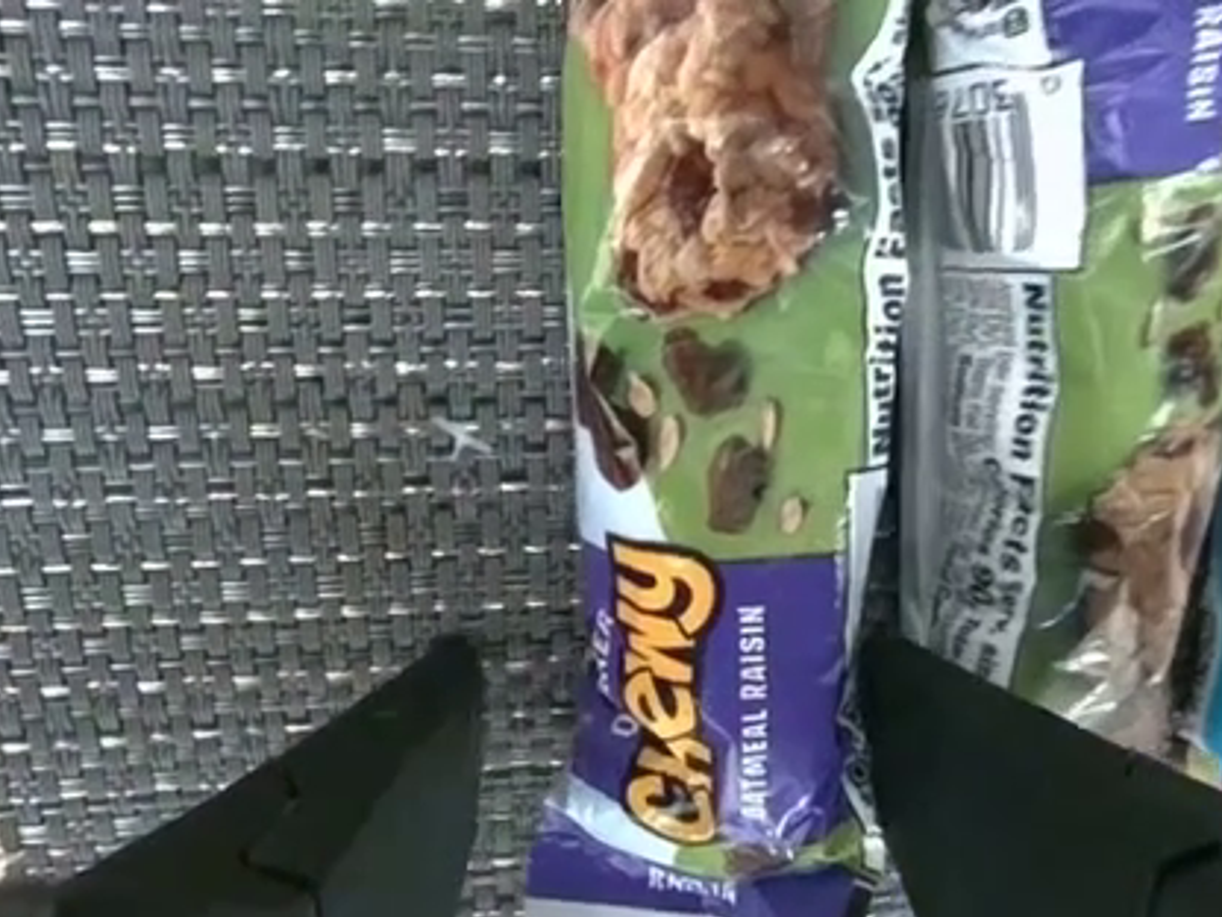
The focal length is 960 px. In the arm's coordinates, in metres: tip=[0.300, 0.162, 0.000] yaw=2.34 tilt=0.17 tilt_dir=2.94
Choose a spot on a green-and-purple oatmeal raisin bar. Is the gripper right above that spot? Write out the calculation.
Green-and-purple oatmeal raisin bar: at (712, 474)
Going straight down, the gripper lands at: (692, 685)
Offset right in the image ≈ -0.003 m
Offset up in the image ≈ 0.028 m
Image right, in the arm's axes = (cos(yaw), sin(yaw)) = (cos(2.34), sin(2.34)) = (-0.696, 0.718)
Image up, in the arm's axes = (-sin(yaw), cos(yaw)) = (-0.718, -0.696)
Move = offset right × image right + offset up × image up = -0.003 × (-0.696, 0.718) + 0.028 × (-0.718, -0.696) = (-0.018, -0.022) m
New position = tip + move = (0.300, 0.162) + (-0.018, -0.022) = (0.282, 0.140) m
Length of the move = √((-0.018)² + (-0.022)²) = 0.028 m
Lined up (within 0.02 m)? 0.028 ≥ 0.02, so no
